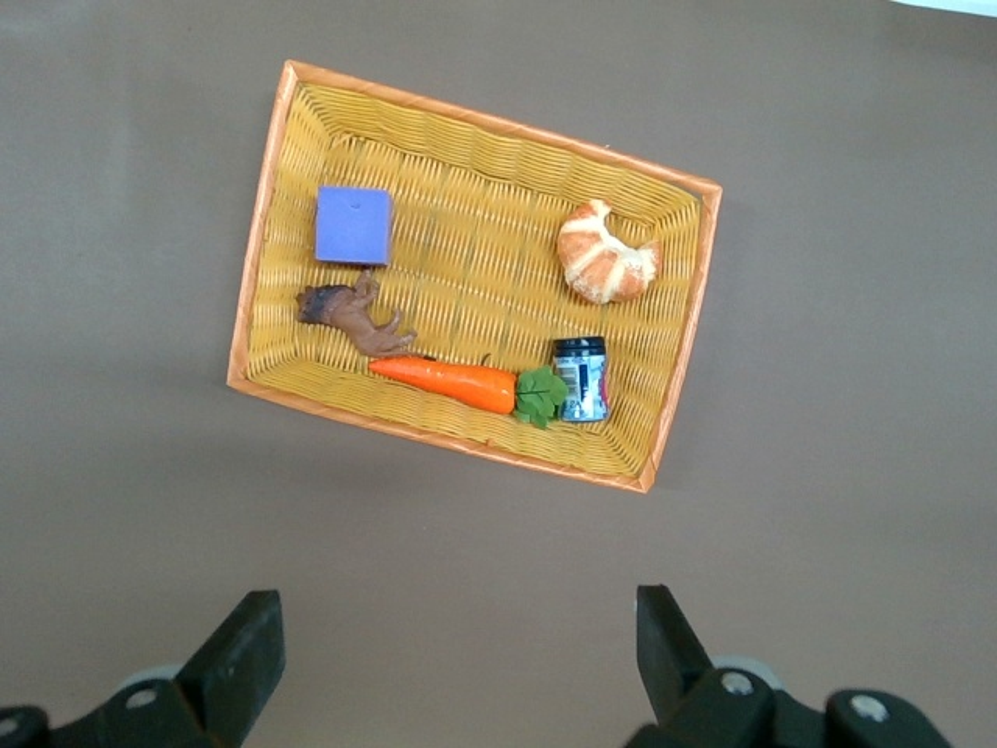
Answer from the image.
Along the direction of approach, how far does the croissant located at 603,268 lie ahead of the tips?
Approximately 15.8 in

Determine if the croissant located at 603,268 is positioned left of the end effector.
No

